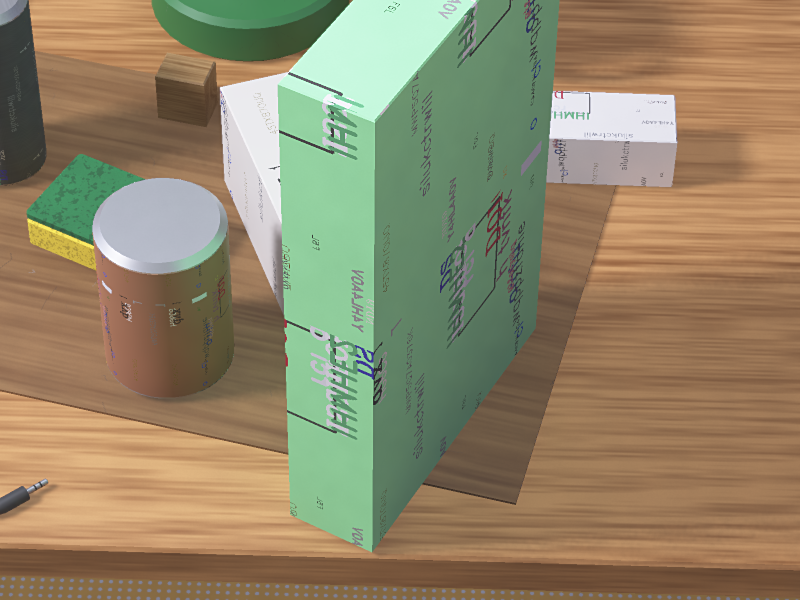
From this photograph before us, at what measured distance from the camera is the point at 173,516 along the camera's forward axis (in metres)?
1.42

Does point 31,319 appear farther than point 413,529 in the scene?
Yes

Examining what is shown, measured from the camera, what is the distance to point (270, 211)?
1488 mm

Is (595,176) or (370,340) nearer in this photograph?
(370,340)

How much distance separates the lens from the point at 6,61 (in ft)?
4.99

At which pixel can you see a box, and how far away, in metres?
(406,240), 1.269 metres

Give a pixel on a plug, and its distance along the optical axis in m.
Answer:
[19, 496], 1.420 m

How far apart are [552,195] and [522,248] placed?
0.16 metres

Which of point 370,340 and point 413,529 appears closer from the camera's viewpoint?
point 370,340

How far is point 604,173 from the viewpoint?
1595 millimetres

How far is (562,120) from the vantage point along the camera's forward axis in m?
1.58

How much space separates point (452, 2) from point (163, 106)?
0.43 m

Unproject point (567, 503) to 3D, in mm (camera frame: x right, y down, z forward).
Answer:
(92, 112, 1431)

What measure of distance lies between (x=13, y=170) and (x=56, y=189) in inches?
1.71

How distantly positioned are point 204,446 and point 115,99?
0.29 m

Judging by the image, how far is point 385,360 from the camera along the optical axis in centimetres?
130.7

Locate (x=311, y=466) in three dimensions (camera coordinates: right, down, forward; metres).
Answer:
(-0.047, 0.088, 1.379)

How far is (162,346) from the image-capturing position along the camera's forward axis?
144.1cm

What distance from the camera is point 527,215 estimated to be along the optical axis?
1.43 metres
